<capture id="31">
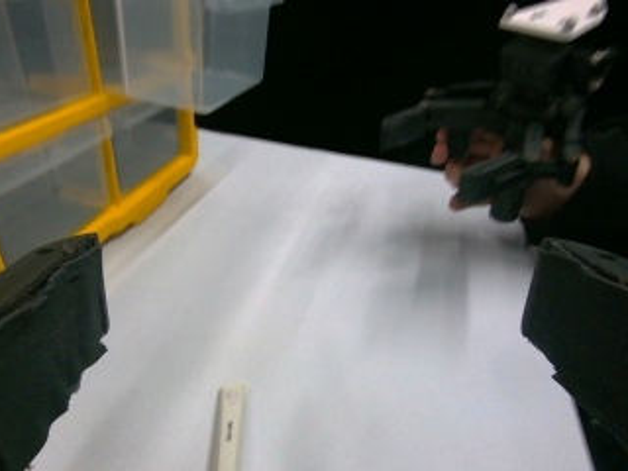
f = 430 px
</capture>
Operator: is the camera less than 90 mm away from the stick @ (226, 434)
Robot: no
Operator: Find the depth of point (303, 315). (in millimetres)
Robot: 312 mm
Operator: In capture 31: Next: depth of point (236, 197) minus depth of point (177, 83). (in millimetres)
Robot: 151 mm
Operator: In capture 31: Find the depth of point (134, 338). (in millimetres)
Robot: 274 mm
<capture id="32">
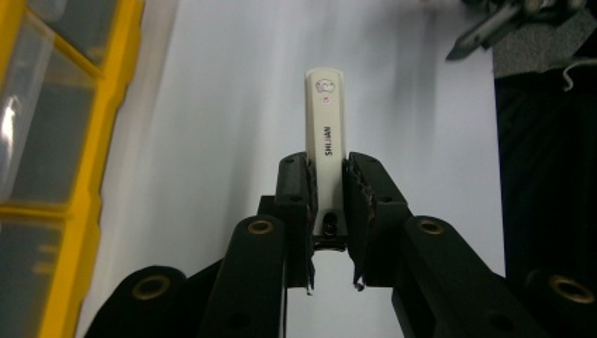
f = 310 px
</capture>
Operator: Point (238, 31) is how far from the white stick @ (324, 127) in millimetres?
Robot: 256 mm
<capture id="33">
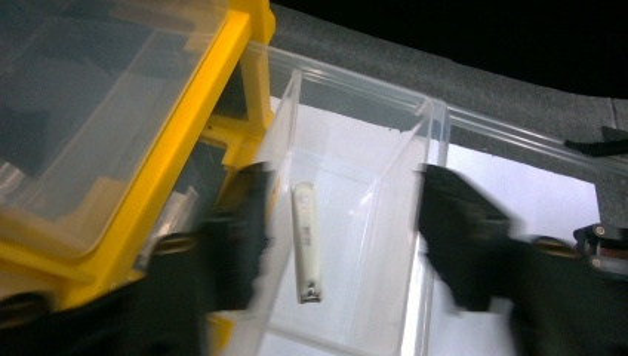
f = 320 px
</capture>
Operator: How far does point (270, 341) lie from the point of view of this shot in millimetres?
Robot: 276 mm
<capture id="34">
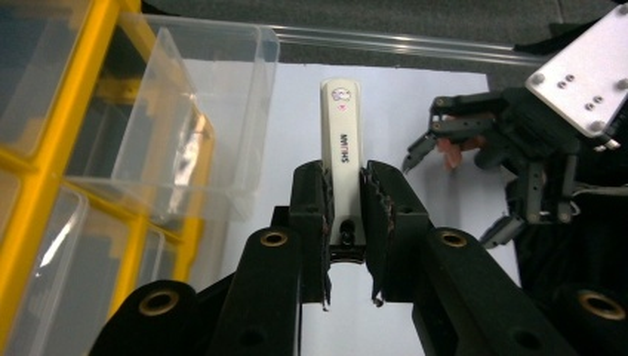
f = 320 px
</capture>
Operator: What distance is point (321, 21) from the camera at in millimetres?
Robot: 1271 mm
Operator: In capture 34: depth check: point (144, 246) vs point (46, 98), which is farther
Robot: point (144, 246)
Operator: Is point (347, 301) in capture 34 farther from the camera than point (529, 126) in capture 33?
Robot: no
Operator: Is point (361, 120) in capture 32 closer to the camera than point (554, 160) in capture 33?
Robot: yes
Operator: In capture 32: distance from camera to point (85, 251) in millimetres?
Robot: 243 mm
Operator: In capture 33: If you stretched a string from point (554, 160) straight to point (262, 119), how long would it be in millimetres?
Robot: 1321 mm
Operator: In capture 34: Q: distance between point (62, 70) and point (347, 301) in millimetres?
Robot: 302 mm
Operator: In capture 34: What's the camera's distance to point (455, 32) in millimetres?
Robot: 1265 mm
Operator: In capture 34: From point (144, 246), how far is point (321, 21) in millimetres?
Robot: 1235 mm
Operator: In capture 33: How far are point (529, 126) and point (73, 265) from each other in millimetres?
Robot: 1461 mm
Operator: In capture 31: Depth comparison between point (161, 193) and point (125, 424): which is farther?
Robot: point (161, 193)
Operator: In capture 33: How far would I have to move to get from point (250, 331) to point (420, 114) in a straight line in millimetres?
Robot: 230 mm
